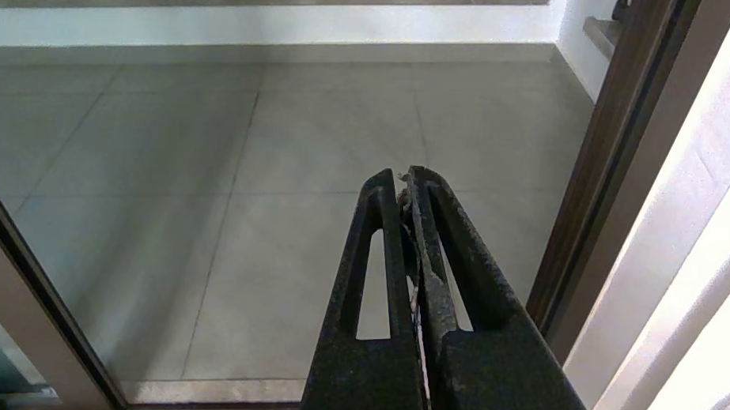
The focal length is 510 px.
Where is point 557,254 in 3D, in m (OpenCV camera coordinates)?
(0.259, 0.067, 0.686)

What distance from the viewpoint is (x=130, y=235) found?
133.8 cm

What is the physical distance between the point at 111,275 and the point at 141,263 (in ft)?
0.250

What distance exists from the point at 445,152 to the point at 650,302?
106.2 centimetres

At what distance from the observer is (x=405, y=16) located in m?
1.898

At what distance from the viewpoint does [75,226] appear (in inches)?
53.38

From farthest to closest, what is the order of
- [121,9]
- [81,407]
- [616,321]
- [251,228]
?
[121,9] → [251,228] → [81,407] → [616,321]

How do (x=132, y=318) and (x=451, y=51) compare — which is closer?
(x=132, y=318)

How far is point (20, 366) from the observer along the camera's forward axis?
0.917 m

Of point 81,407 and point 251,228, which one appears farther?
point 251,228

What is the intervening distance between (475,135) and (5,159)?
4.777 ft

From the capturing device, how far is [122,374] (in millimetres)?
1082

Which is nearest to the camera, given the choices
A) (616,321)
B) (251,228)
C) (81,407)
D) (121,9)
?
(616,321)

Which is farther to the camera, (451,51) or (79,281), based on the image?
(451,51)

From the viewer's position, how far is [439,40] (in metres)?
1.965

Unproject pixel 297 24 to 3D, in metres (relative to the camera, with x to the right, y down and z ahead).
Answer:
(-0.255, -0.686, 1.916)

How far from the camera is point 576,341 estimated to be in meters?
0.683

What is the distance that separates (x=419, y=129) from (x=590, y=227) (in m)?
1.063

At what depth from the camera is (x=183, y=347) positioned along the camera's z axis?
1.126 metres

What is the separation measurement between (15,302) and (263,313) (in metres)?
0.530

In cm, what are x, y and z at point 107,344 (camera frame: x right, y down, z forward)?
(-57.3, 31.2, 112.9)

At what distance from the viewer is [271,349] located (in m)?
1.125

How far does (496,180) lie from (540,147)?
0.216 metres
